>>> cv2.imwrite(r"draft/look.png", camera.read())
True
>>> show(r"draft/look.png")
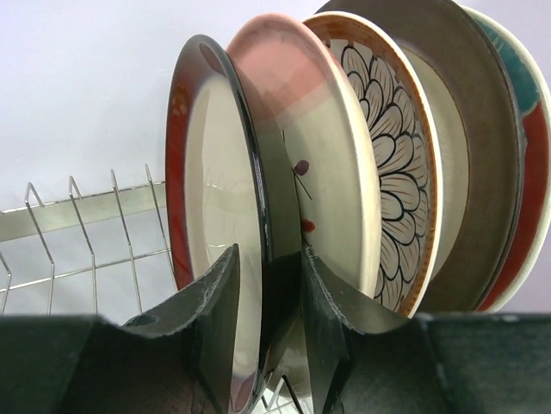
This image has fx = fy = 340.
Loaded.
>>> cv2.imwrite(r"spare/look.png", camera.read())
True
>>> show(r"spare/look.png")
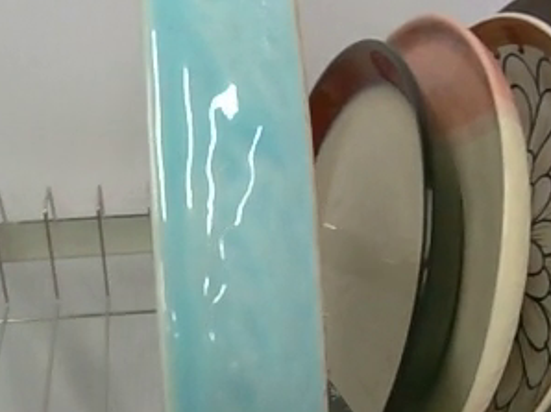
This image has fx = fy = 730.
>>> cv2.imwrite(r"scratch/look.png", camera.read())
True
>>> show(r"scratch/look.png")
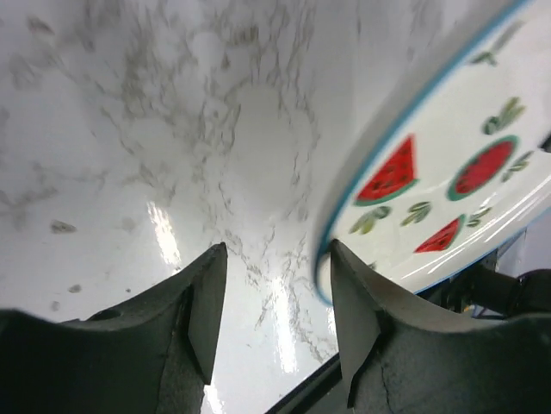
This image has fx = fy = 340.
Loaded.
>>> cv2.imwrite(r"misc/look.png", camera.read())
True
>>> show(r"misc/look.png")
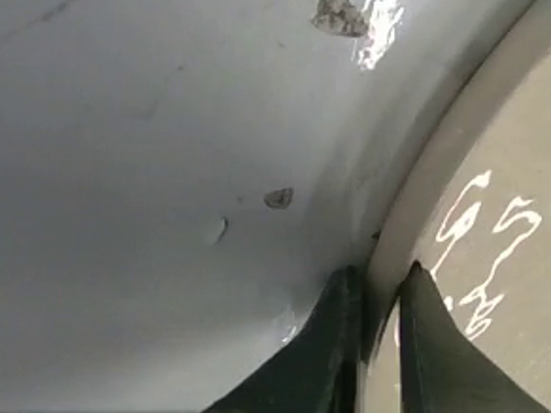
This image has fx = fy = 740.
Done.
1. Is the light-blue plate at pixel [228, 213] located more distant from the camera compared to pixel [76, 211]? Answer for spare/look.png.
No.
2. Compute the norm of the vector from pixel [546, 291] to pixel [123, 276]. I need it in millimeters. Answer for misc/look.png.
Pixel [546, 291] and pixel [123, 276] are 108 mm apart.
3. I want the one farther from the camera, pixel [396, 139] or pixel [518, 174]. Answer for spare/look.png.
Checking pixel [396, 139] against pixel [518, 174], the farther from the camera turns out to be pixel [396, 139].
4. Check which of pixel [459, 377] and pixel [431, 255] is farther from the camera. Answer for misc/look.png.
Comparing how far pixel [459, 377] and pixel [431, 255] are from the camera, the farther is pixel [431, 255].
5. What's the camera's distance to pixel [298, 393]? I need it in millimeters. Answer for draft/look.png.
The estimated depth of pixel [298, 393] from the camera is 149 mm.
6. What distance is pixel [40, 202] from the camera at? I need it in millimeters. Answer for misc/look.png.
From the lens, pixel [40, 202] is about 108 mm away.
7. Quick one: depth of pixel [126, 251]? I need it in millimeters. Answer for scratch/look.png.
The distance between the camera and pixel [126, 251] comes out to 187 mm.
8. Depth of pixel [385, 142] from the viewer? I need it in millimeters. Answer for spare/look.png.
The distance between the camera and pixel [385, 142] comes out to 312 mm.
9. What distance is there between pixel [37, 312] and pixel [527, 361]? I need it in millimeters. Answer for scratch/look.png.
A string stretched from pixel [37, 312] to pixel [527, 361] would measure 199 mm.
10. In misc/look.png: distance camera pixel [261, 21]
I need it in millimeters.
The range from the camera to pixel [261, 21] is 105 mm.
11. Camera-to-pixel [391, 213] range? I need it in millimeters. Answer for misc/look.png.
Along the camera's viewing axis, pixel [391, 213] is 142 mm out.
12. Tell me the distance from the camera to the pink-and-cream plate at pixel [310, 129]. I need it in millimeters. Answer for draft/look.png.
The pink-and-cream plate at pixel [310, 129] lies at roughly 144 mm from the camera.
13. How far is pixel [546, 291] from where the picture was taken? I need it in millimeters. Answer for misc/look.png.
The picture puts pixel [546, 291] at a depth of 179 mm.
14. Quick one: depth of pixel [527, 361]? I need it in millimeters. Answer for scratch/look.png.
The estimated depth of pixel [527, 361] from the camera is 34 mm.
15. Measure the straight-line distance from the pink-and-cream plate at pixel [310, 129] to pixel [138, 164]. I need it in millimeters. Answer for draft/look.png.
Taking depth into account, the pink-and-cream plate at pixel [310, 129] and pixel [138, 164] are 228 mm apart.
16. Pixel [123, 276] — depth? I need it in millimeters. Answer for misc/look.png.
The estimated depth of pixel [123, 276] from the camera is 123 mm.
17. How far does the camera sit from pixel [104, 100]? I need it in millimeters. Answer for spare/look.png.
The distance between the camera and pixel [104, 100] comes out to 445 mm.
